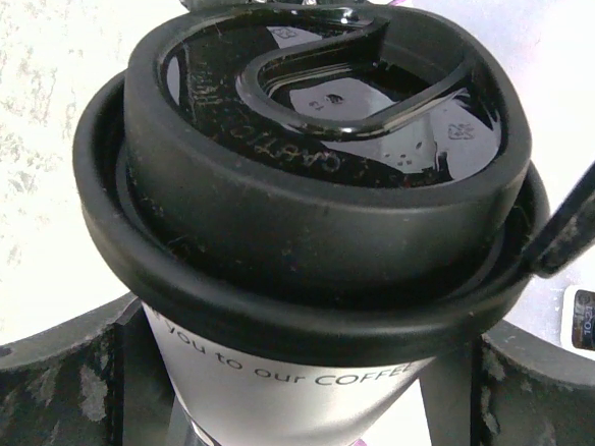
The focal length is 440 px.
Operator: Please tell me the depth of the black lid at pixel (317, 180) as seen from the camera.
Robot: About 0.056 m
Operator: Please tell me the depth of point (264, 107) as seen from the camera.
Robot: About 0.071 m
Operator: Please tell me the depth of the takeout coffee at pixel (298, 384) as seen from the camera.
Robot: About 0.074 m
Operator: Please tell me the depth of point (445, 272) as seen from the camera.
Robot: About 0.065 m
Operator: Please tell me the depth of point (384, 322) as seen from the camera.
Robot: About 0.057 m
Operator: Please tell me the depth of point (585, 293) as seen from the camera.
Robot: About 0.511 m
